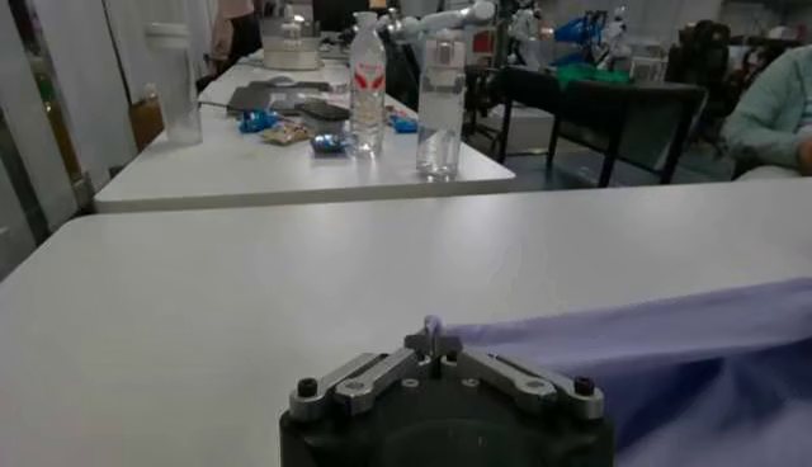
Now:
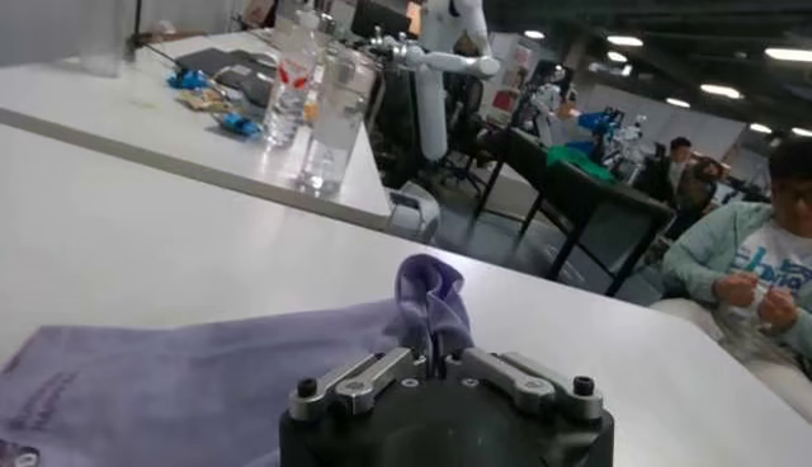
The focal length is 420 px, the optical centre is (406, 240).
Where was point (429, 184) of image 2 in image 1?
hidden
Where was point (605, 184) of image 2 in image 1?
[628, 85]
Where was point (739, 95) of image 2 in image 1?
out of view
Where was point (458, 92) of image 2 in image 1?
hidden
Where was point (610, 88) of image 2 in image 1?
out of view
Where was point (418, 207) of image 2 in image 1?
hidden
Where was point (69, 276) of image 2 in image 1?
[366, 311]
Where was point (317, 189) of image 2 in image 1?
[446, 174]
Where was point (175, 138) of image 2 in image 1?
[300, 174]
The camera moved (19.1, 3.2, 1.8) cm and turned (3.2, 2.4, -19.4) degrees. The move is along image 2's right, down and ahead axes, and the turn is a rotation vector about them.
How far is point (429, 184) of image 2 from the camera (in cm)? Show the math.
Match in image 1: hidden, so can't triangulate
Depth: about 378.5 cm
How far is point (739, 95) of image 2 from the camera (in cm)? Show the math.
Match in image 1: out of view, so can't triangulate
Depth: about 667.6 cm
